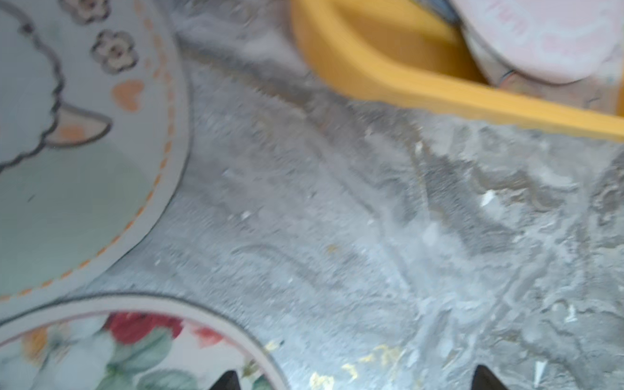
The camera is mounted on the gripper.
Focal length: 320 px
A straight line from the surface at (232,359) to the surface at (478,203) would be 7 in long.
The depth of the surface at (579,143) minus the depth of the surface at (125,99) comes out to 2 in.
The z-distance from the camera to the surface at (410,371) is 8 in.
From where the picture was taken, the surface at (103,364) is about 6 in away.
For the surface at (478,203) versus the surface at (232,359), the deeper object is the surface at (478,203).
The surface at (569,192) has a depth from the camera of 8 in.
